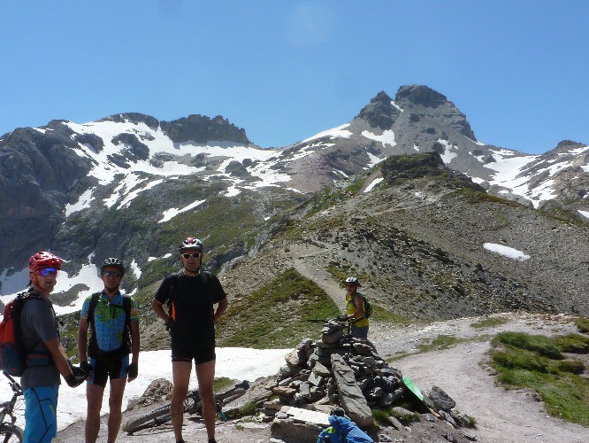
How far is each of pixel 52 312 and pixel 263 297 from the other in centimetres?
3548

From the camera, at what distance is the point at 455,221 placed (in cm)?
7487

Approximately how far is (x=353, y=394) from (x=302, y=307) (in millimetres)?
25804

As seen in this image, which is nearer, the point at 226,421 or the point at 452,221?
the point at 226,421

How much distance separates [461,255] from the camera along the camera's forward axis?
6118 cm

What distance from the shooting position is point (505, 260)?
65363 millimetres

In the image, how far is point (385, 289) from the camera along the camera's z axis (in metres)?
42.5

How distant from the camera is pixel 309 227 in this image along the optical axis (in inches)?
2870

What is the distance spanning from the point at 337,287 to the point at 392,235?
18.6 metres

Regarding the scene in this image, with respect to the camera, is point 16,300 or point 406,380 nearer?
point 16,300

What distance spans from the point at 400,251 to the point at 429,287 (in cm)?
716

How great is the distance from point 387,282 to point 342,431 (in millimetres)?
37167

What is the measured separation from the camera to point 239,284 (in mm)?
46061

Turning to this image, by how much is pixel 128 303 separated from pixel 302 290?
105ft

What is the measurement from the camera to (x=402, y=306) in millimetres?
39632

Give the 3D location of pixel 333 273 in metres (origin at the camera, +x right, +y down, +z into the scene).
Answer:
(3.52, 4.95, 44.67)

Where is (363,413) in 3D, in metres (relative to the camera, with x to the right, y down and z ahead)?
(1.48, 4.26, 10.58)

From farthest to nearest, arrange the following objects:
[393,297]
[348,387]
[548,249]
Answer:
1. [548,249]
2. [393,297]
3. [348,387]

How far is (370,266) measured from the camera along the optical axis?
47.9m

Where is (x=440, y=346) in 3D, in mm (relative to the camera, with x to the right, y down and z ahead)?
(7560, 6646, 25715)

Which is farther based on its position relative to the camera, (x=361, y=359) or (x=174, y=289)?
(x=361, y=359)

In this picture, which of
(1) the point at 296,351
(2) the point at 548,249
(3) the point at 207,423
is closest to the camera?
(3) the point at 207,423

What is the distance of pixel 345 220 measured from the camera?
68.5 metres
